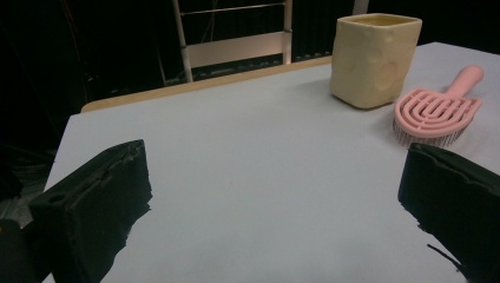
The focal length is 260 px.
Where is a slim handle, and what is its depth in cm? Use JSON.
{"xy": [469, 77], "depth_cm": 36.6}
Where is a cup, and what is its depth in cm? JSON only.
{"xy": [375, 37], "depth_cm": 30.1}
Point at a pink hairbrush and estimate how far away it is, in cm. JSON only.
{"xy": [433, 114], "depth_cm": 28.2}
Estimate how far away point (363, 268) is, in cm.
17.5
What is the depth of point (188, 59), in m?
1.668
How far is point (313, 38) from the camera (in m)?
2.229
